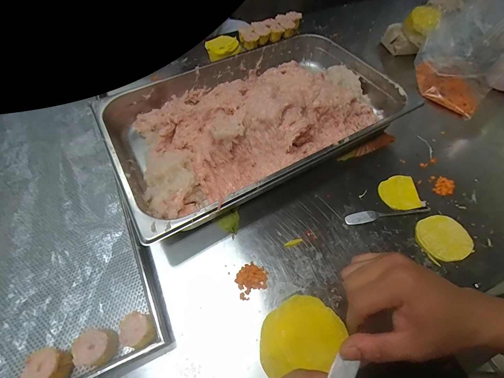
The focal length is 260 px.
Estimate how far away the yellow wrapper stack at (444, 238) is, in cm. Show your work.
Opposite edges: (415, 239), (472, 239)
Physical span ≈ 8.7 cm
Apparent span = 472 - 415 = 57 px
Distance = focal length × physical span / apparent span = 260 × 8.7 / 57 = 39.7 cm
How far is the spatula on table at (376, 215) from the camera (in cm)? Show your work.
Opposite edges: (344, 221), (429, 207)
Physical span ≈ 13.7 cm
Apparent span = √((429 - 344)² + (221 - 207)²) = 86 px
Distance = focal length × physical span / apparent span = 260 × 13.7 / 86 = 41.4 cm
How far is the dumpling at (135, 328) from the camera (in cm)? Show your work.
Opposite edges: (118, 333), (156, 333)
Physical span ≈ 4.7 cm
Apparent span = 156 - 118 = 38 px
Distance = focal length × physical span / apparent span = 260 × 4.7 / 38 = 32.2 cm
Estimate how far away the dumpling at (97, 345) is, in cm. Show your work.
Opposite edges: (71, 347), (118, 347)
Physical span ≈ 5.6 cm
Apparent span = 118 - 71 = 47 px
Distance = focal length × physical span / apparent span = 260 × 5.6 / 47 = 31.0 cm
